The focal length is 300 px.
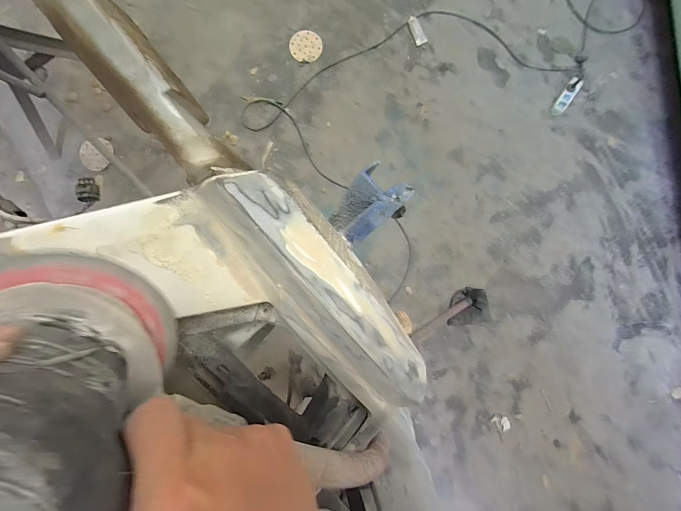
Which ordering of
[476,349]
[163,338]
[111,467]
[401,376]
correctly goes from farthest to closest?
[476,349] → [401,376] → [163,338] → [111,467]

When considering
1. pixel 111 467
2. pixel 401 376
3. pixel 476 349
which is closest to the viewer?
pixel 111 467

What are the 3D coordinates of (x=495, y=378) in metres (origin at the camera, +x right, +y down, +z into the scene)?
(0.677, 0.538, 1.309)

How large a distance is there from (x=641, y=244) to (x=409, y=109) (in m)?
1.26

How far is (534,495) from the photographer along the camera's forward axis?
4.106ft

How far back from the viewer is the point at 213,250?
0.791 ft

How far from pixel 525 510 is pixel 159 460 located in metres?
1.73

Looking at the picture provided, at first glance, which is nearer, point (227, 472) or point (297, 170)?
point (227, 472)

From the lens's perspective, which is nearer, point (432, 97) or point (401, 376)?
point (401, 376)

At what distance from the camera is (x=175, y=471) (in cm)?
12.0

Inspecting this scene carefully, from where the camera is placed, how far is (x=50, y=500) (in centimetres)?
8.6

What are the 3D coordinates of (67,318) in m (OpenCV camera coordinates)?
(-0.156, 0.036, 0.171)

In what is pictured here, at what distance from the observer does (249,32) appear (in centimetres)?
134.0

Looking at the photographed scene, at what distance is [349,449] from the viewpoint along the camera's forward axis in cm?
40.2

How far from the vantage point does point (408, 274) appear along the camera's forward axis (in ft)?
4.27

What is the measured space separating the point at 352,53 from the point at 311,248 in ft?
4.60

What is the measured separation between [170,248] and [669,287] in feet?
6.54

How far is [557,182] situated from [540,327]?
66.2cm

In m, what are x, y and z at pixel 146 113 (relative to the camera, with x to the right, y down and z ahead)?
(-0.144, -0.106, 0.222)

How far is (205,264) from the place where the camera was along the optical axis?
244mm

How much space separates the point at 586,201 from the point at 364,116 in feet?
3.52

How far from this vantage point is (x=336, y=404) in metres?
0.37

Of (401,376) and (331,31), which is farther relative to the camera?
(331,31)
